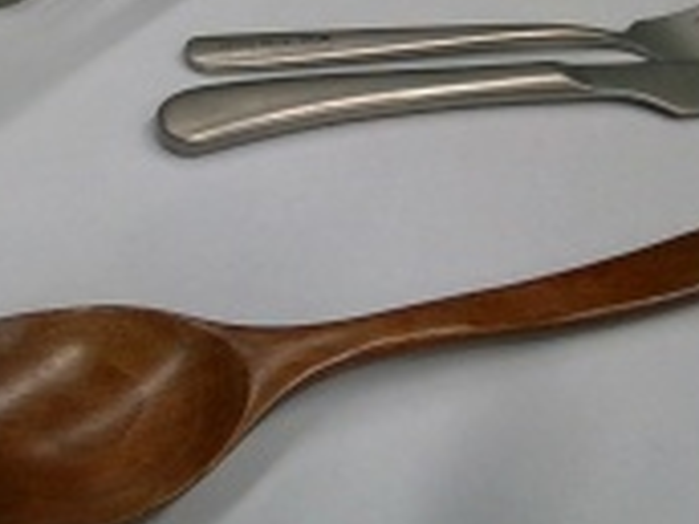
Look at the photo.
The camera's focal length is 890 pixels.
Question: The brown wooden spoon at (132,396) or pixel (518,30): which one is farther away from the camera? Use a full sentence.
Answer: In this photo, of the brown wooden spoon at (132,396) and pixel (518,30), the more distant one is pixel (518,30).

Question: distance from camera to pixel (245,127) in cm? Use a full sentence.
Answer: Seen from the camera, pixel (245,127) lies at a depth of 20.7 centimeters.

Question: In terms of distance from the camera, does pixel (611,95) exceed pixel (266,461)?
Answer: Yes

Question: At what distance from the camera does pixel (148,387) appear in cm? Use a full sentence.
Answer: From where the picture was taken, pixel (148,387) is about 15.2 centimeters away.

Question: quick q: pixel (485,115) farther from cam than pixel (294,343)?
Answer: Yes

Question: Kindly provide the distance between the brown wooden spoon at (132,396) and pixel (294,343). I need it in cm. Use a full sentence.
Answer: Pixel (294,343) lies at a distance from the brown wooden spoon at (132,396) of about 3.1 centimeters.

